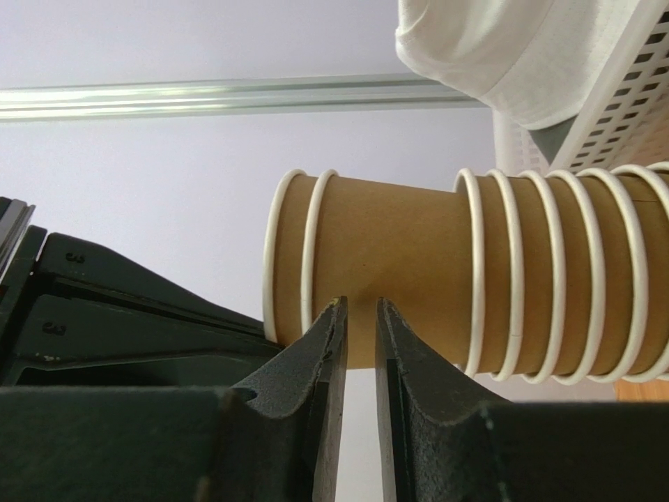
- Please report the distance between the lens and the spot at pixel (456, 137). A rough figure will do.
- 0.54m
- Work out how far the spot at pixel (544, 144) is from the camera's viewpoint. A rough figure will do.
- 0.31m
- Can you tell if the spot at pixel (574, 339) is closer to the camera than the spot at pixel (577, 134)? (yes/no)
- yes
